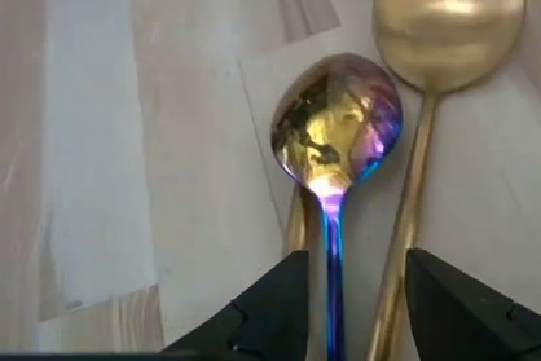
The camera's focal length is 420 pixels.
Input: lateral offset of the gold spoon near [449, 3] from the gripper fingers? Round it.
Output: Right 0.03 metres
Input: How much further along its pointing direction must the tool tip go to reach the level of the iridescent spoon near [338, 120]? Round it.
Output: 0.02 metres
Input: Operator question: how far should I jog the arm left/right and up/down to center on the iridescent spoon near [338, 120]? Round it.
Output: Left 0.01 metres, up 0.04 metres
Input: How far is the gold spoon near [449, 3] beyond where the jaws currently end, along the gripper axis? Round it.
Output: 0.04 metres
